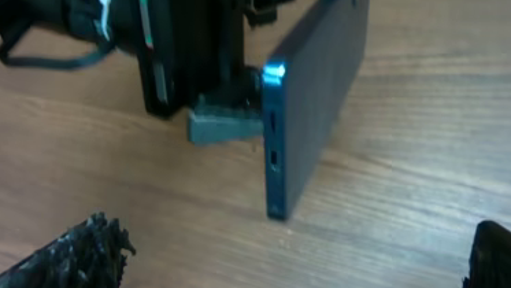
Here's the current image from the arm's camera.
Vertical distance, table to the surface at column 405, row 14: 0.0 cm
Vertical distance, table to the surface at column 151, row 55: 24.1 cm
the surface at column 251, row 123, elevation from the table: 20.6 cm
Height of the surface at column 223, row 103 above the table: 20.2 cm
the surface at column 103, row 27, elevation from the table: 24.5 cm
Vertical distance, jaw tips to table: 32.5 cm
